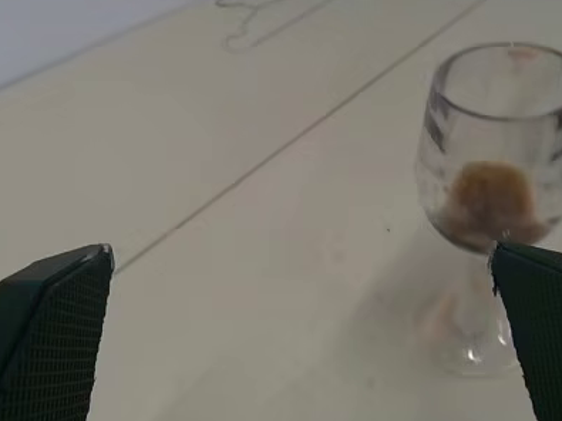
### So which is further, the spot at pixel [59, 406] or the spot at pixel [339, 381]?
Farther: the spot at pixel [339, 381]

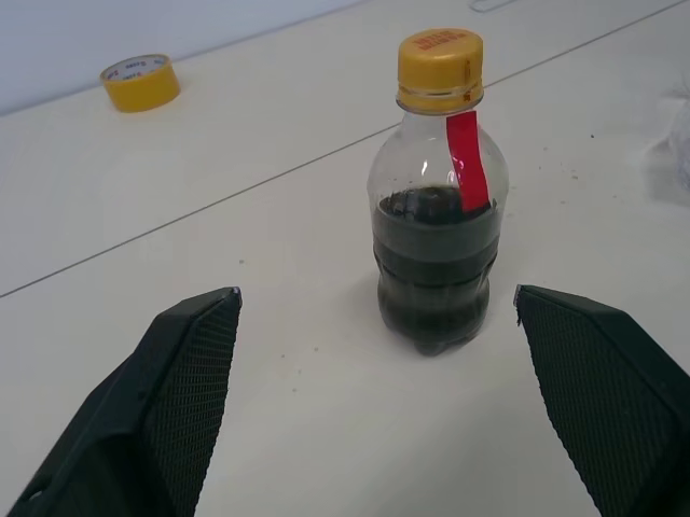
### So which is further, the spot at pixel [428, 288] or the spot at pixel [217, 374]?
Farther: the spot at pixel [428, 288]

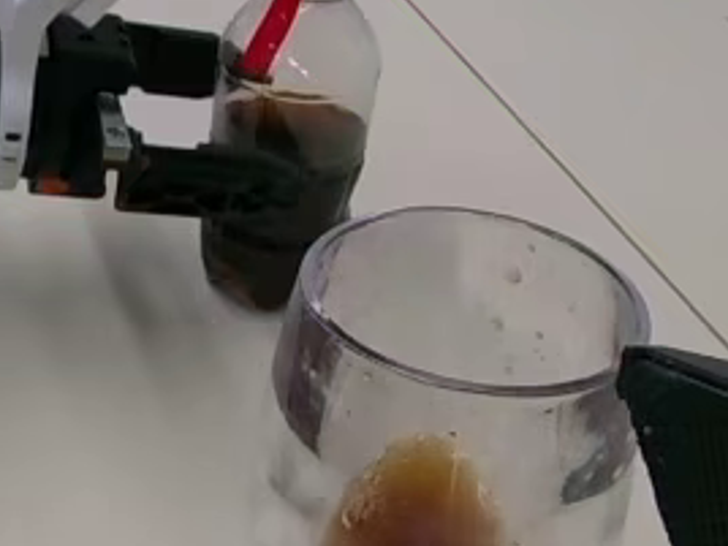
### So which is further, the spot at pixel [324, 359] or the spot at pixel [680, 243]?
Farther: the spot at pixel [680, 243]

